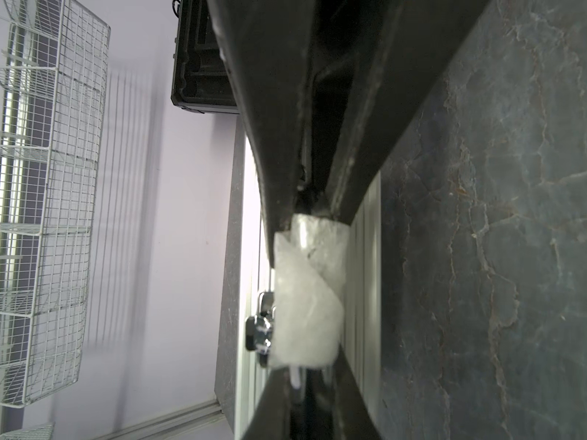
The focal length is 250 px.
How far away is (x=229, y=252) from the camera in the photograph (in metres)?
0.61

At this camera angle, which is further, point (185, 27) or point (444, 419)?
point (185, 27)

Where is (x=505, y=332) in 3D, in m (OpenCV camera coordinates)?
(0.139, 0.069, 0.157)

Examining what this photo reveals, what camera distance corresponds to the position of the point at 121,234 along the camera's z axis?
21.74 inches

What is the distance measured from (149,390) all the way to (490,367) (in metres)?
0.70

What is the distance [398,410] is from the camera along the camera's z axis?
214 mm

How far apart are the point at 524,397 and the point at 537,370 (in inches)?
0.73

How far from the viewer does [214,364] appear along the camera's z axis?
668mm

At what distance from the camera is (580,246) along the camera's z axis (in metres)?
0.13

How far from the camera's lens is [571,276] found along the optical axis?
0.13 meters

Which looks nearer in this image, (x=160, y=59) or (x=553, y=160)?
(x=553, y=160)

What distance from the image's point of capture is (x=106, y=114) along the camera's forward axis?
524 mm

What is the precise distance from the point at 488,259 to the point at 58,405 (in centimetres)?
76.2

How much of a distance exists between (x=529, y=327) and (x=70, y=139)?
0.68 metres

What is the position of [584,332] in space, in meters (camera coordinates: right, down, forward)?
(0.159, 0.058, 0.128)

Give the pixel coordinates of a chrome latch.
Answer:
(259,330)

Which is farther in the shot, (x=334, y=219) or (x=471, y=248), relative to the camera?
(x=471, y=248)

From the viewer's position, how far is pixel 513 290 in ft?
0.51
